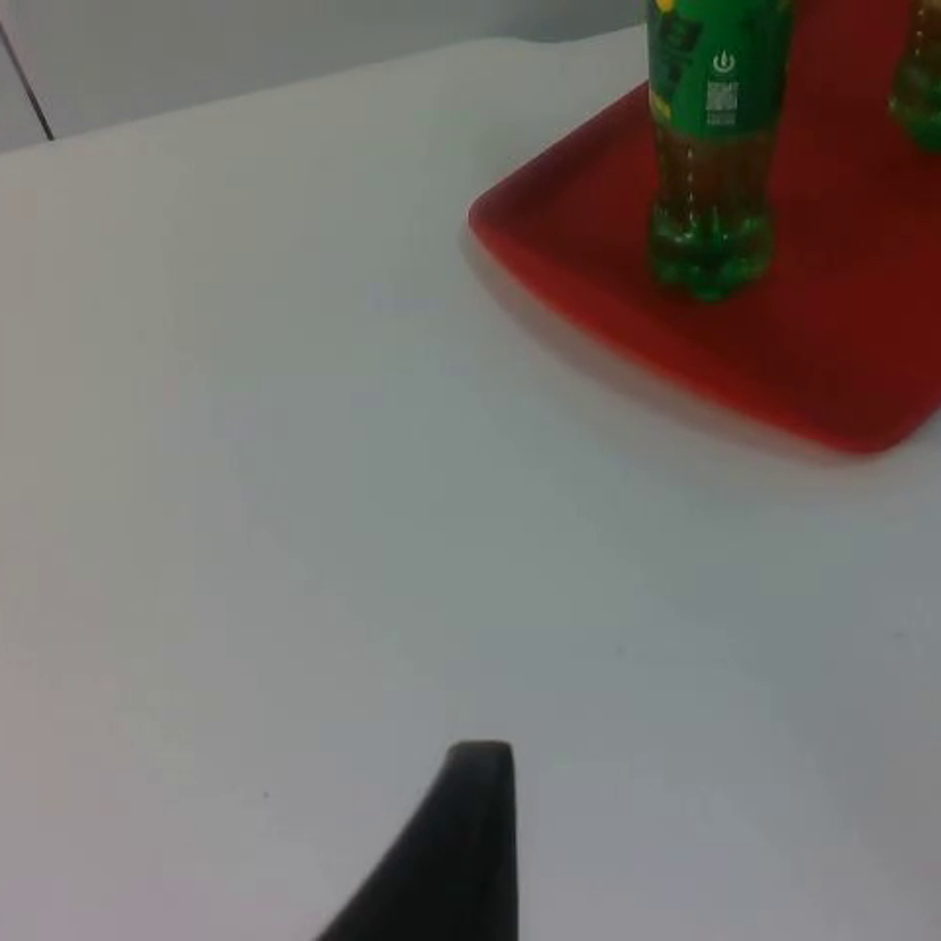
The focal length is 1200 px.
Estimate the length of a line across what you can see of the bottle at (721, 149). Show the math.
Physical size ≈ 5.0 cm
Endpoints: (657, 149), (773, 149)
Size in the image = 773 − 657 = 116 px
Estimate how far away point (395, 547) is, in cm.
50.0
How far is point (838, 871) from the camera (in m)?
0.401
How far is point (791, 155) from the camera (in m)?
0.645
